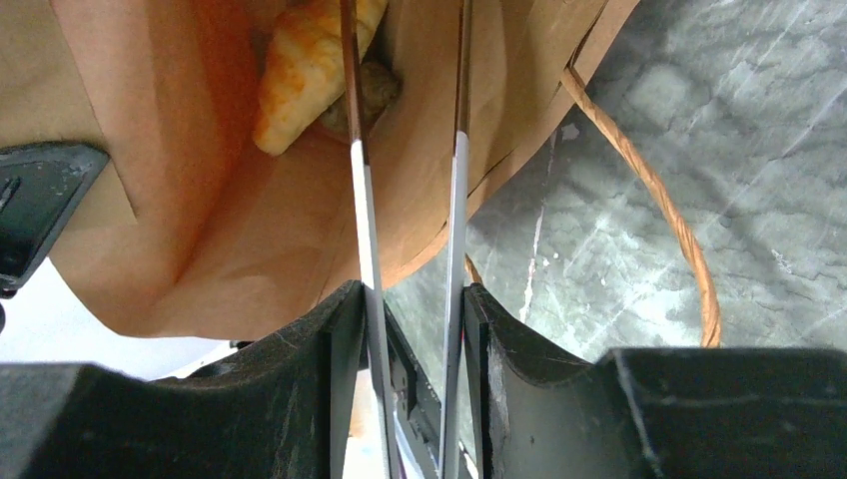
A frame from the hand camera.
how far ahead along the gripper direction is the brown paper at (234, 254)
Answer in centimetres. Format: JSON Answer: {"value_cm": 8.1}
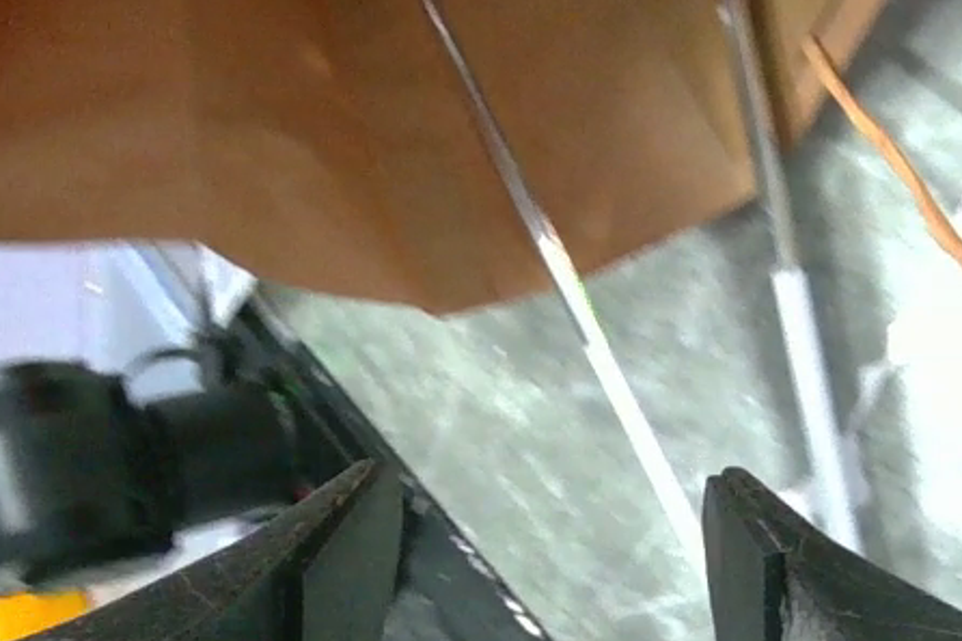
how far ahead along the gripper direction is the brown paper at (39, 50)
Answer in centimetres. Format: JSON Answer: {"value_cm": 8.9}
